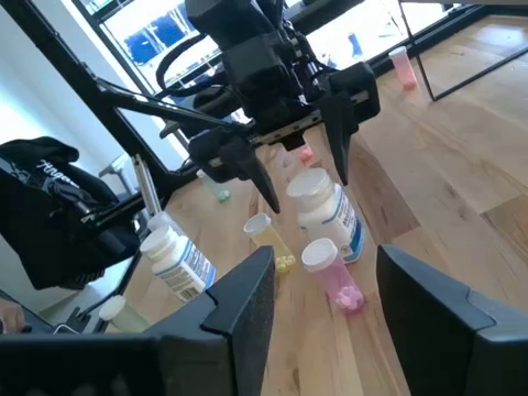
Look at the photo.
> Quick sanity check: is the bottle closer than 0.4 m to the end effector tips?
Yes
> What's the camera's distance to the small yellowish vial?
~0.34 m
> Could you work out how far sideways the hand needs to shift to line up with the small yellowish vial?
Left: 0.04 m
